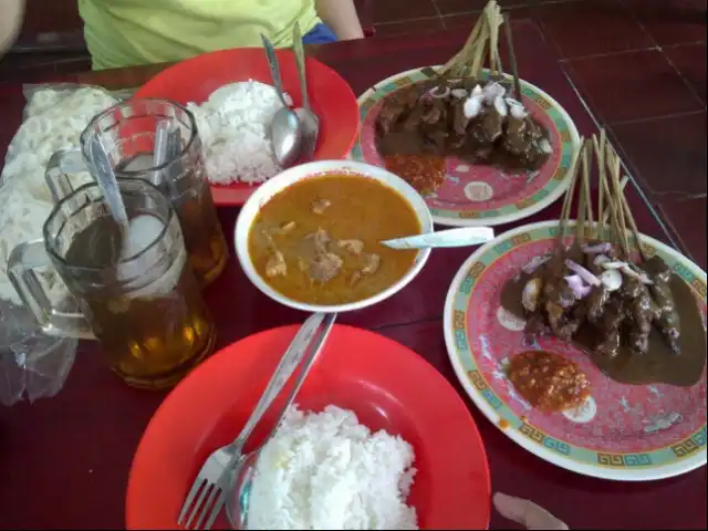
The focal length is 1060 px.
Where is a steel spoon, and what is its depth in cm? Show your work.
Location: (305, 107)
Edge pixels: (295, 23), (311, 159)
Size in the image = √((311 - 295)² + (159 - 23)²) = 137 px
Physical size ≈ 12.2 cm
Depth = focal length · physical size / size in the image = 1060 · 12.2 / 137 = 94.4 cm
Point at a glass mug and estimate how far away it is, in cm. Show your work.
Location: (121, 283)
Edge pixels: (54, 208), (191, 367)
Size in the image = √((191 - 54)² + (367 - 208)²) = 210 px
Physical size ≈ 15.1 cm
Depth = focal length · physical size / size in the image = 1060 · 15.1 / 210 = 76.2 cm
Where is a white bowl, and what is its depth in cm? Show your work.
Location: (309, 174)
Edge pixels: (233, 236), (430, 216)
Size in the image = √((430 - 233)² + (236 - 216)²) = 198 px
Physical size ≈ 16.1 cm
Depth = focal length · physical size / size in the image = 1060 · 16.1 / 198 = 86.2 cm
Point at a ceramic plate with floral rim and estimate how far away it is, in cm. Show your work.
Location: (610, 407)
Edge pixels: (453, 281), (691, 469)
Size in the image = √((691 - 453)² + (469 - 281)²) = 303 px
Physical size ≈ 22.1 cm
Depth = focal length · physical size / size in the image = 1060 · 22.1 / 303 = 77.3 cm
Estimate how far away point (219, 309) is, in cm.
84.4
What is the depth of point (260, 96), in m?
0.965
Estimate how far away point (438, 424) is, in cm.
74.5
